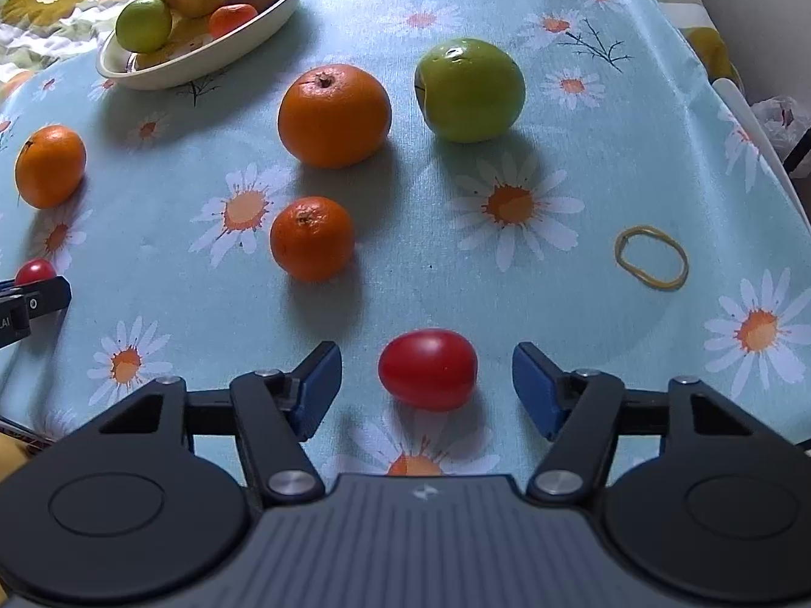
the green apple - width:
0.052 m
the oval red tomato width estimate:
0.031 m
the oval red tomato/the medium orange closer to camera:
the oval red tomato
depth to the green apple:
0.199 m
